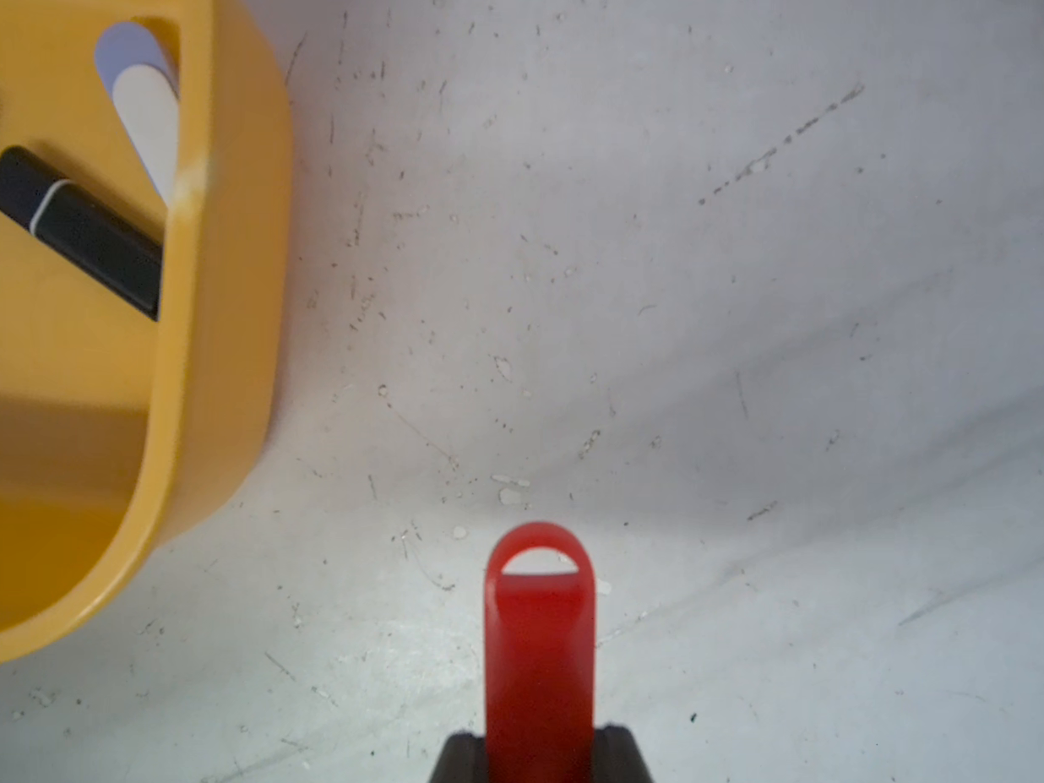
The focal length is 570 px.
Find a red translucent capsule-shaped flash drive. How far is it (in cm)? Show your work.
Position in the image: (540, 736)
Endpoints: (486, 722), (592, 724)
Size in the image = sqrt((592 - 486)^2 + (724 - 722)^2) = 106 px
Actual size: about 1.5 cm
Depth = focal length * actual size / size in the image = 570 * 1.5 / 106 = 8.1 cm
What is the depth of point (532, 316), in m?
0.167
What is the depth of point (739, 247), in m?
0.165
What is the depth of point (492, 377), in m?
0.169
